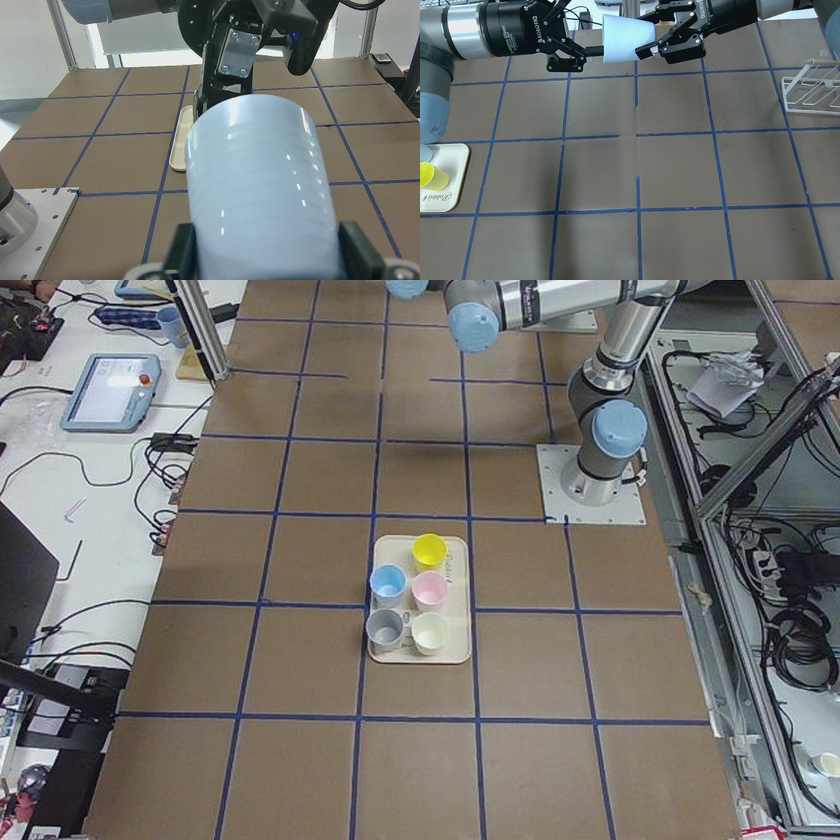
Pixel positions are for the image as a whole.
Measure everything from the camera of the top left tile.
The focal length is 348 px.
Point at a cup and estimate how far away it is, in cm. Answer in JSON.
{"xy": [258, 190], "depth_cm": 13.3}
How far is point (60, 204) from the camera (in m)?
0.777
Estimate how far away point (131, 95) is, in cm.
122.0
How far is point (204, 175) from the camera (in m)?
0.153
